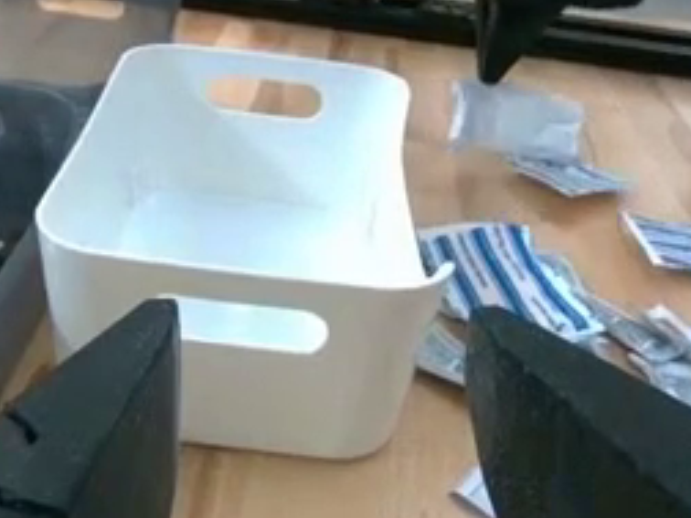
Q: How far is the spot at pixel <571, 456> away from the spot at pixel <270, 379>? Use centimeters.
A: 22.9 cm
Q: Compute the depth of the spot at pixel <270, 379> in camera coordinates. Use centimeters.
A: 30.7 cm
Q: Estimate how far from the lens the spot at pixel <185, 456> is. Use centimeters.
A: 32.1 cm
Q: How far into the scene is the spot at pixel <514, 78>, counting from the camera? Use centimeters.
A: 69.4 cm
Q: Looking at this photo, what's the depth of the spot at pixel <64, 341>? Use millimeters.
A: 305 mm
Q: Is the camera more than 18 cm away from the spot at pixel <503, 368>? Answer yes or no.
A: no
